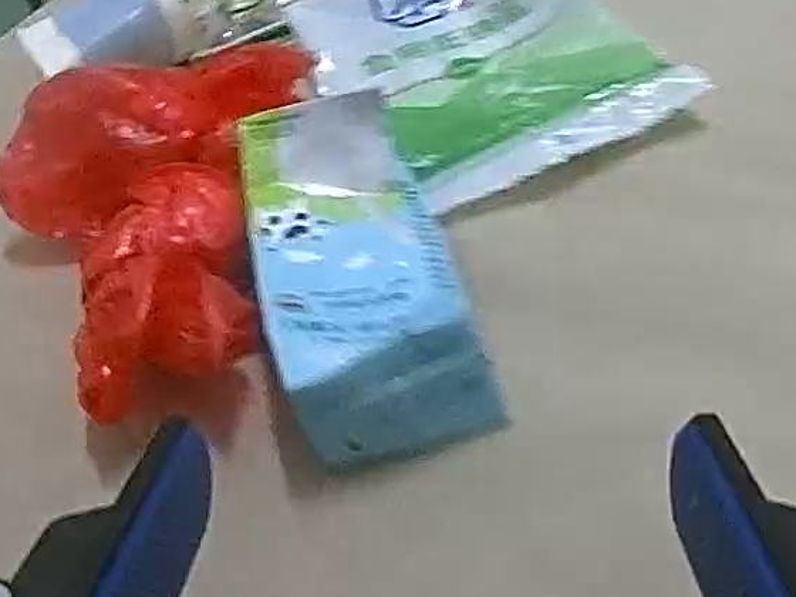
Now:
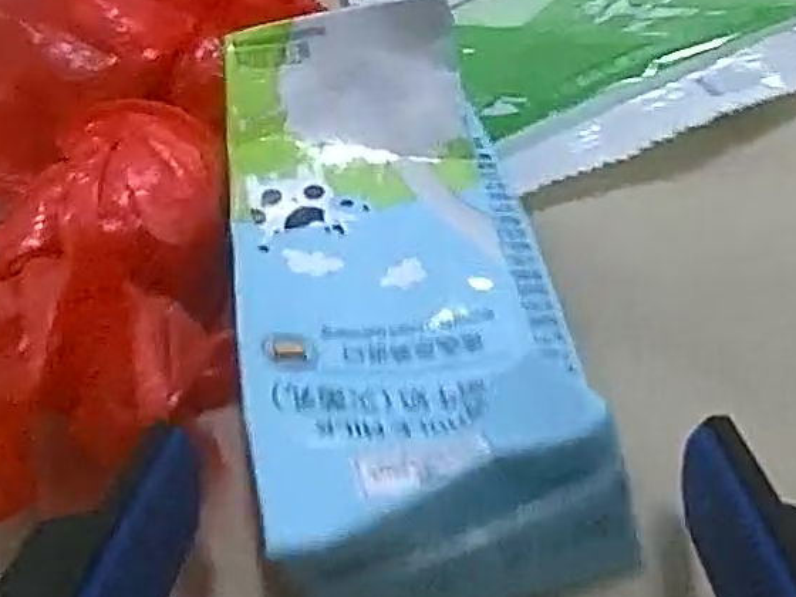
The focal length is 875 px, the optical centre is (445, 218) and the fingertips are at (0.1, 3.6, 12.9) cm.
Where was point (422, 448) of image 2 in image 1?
[368, 341]
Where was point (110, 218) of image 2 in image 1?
[175, 234]
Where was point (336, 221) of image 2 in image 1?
[316, 232]
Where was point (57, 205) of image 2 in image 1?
[138, 228]
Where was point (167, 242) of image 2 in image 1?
[212, 247]
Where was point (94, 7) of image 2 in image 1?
[146, 102]
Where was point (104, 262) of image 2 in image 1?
[177, 257]
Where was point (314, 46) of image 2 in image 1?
[298, 124]
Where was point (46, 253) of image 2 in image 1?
[136, 254]
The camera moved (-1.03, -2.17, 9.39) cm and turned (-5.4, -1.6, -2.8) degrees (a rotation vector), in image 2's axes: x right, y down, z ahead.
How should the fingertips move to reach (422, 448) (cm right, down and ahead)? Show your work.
Match in image 1: (368, 341)
Lens distortion: small
With the camera's turn undone = (368, 341) rotated by (5.4, 1.6, 2.8) degrees = (389, 254)
Parallax in y = 254 − 448 = -194 px
Pixels from centre = 254 − 218 = 36 px
Depth = (focal length × move down − pixels from centre × move ahead) ÷ parallax = (875 × (-2.17) − 36 × 9.39) ÷ (-194) = (-1898.75 − 338.04) ÷ (-194) = -2236.79 ÷ (-194) = 11.5 cm
Right of the camera = (x − centre x) × depth ÷ focal length = (422 − 445) × 11.5 ÷ 875 = -0.3 cm
Down from the camera = (y − centre y) × depth ÷ focal length = (448 − 218) × 11.5 ÷ 875 = 3.0 cm
From the fingertips = (right, down, depth) − fingertips = (-0.3, 3.0, 11.5) − (0.1, 3.6, 12.9) = (-0.4, -0.6, -1.4) cm
Would the fingertips close on that exact spot? yes
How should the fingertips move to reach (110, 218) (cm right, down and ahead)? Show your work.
Match in image 1: (175, 234)
Lens distortion: significant, but it mostly cancels in the depth
With the camera's turn undone = (175, 234) rotated by (5.4, 1.6, 2.8) degrees = (202, 139)
Parallax in x = 202 − 110 = 92 px
Pixels from centre = 202 − 445 = -243 px
Depth = (focal length × move right − pixels from centre × move ahead) ÷ parallax = (875 × (-1.03) − (-243) × 9.39) ÷ 92 = (-901.25 − (-2281.77)) ÷ 92 = 1380.52 ÷ 92 = 15.0 cm
Right of the camera ≈ -6.1 cm
Down from the camera ≈ 0.0 cm
From the fingertips = (right, down, depth) − fingertips = (-6.1, 0.0, 15.0) − (0.1, 3.6, 12.9) = (-6.2, -3.6, 2.1) cm
Would the fingertips close on that exact spot? no
